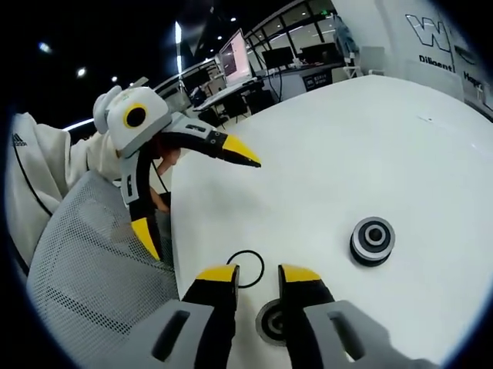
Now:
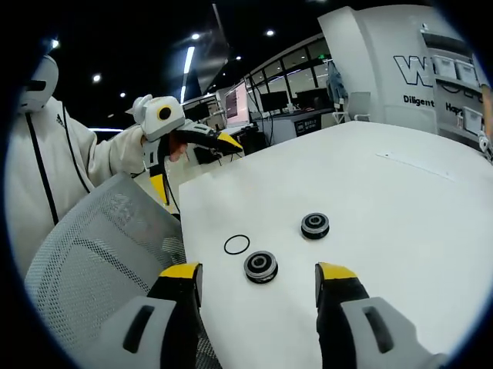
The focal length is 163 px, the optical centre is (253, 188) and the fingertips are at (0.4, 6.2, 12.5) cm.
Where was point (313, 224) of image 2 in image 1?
[373, 241]
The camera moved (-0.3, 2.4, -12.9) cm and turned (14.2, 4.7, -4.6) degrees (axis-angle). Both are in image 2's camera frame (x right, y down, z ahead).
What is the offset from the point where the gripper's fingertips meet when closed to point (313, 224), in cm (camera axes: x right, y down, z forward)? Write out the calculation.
Same point in image 1: (373, 241)
Lens distortion: too large to triangulate
Depth ≈ 22.1 cm
Right of the camera ≈ 8.5 cm
Down from the camera ≈ 5.1 cm
From the fingertips = (right, down, depth) - fingertips = (8.5, 5.1, 22.1) - (0.4, 6.2, 12.5) = (8.1, -1.1, 9.6) cm
Would closing now pinch that exact spot? no
